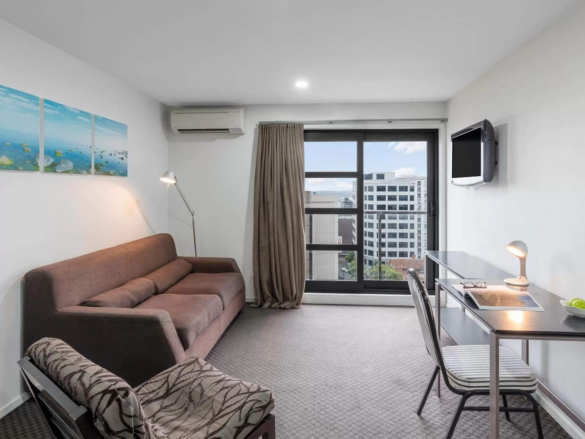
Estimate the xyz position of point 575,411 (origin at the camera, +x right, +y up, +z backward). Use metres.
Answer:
(1.59, -1.08, -1.95)

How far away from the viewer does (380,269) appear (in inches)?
176

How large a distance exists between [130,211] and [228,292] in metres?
1.27

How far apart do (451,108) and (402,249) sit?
68.5 inches

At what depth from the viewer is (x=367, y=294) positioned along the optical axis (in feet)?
14.1

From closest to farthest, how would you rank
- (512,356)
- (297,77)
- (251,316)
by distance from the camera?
(512,356), (297,77), (251,316)

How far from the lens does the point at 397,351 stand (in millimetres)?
2983

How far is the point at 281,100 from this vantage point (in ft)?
13.2

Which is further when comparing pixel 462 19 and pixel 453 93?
pixel 453 93

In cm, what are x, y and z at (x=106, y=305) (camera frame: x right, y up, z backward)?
(-124, -57, -243)

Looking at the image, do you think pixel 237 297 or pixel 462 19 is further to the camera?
pixel 237 297

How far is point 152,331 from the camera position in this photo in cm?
223

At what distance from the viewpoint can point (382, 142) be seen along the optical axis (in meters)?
4.35

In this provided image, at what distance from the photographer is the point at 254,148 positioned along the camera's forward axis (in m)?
4.29

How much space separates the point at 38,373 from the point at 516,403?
2.58 metres

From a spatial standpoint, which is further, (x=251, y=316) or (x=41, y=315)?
(x=251, y=316)

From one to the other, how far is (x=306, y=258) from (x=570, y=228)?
2.91 meters

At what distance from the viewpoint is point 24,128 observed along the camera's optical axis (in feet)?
7.69

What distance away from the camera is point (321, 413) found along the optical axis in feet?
7.07

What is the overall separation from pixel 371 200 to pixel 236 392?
3.23 m

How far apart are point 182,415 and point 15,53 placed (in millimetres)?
2383

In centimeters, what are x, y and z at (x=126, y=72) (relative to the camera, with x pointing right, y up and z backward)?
(-143, 127, -314)

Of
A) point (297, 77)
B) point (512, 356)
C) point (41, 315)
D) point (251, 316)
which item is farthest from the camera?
point (251, 316)
